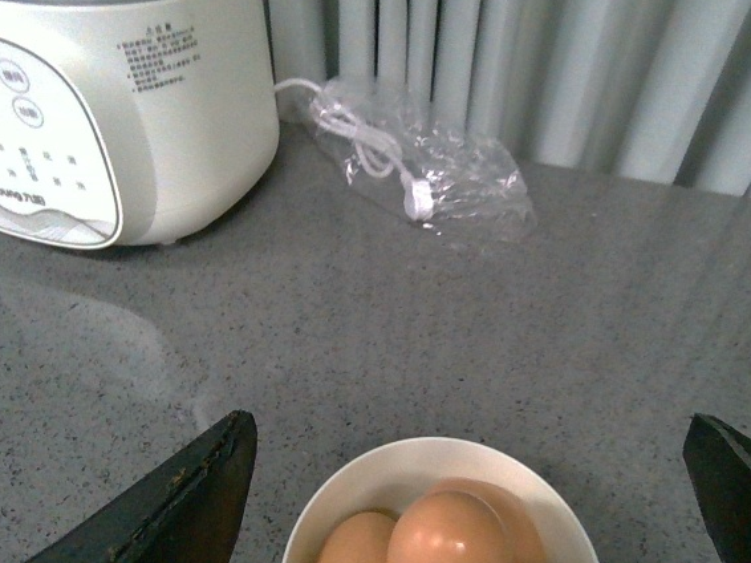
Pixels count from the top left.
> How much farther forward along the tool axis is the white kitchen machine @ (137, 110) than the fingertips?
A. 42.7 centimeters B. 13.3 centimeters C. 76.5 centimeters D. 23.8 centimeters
D
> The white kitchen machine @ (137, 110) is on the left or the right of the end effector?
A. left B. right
A
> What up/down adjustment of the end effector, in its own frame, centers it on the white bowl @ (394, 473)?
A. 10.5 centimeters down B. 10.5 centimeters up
A
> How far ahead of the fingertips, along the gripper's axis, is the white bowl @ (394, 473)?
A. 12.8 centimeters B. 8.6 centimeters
B
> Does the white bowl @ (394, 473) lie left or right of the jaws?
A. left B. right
A
